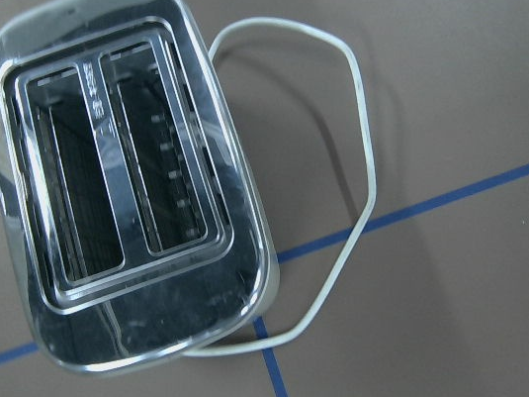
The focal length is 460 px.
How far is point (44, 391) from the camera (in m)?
0.449
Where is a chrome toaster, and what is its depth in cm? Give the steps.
Location: (120, 175)
Edges: (2, 214), (241, 148)
Apparent size = sqrt((241 - 2)**2 + (214 - 148)**2) = 248 px
Physical size ~ 16.1 cm
Distance from the camera = focal length * physical size / apparent size = 460 * 16.1 / 248 = 29.9 cm
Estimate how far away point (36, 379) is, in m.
0.453
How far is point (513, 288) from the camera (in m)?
0.433
